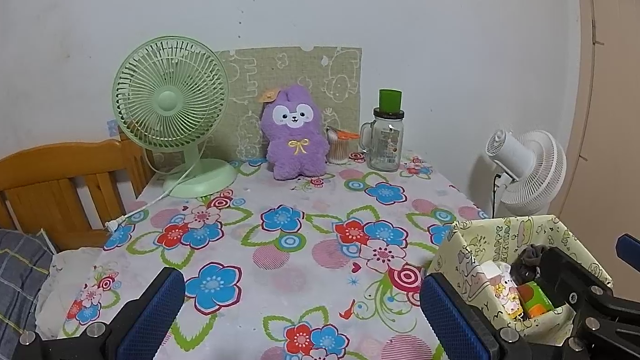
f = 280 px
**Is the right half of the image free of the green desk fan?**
yes

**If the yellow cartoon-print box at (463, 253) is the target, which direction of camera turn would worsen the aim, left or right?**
left

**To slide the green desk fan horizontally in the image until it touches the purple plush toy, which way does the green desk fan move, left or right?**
right

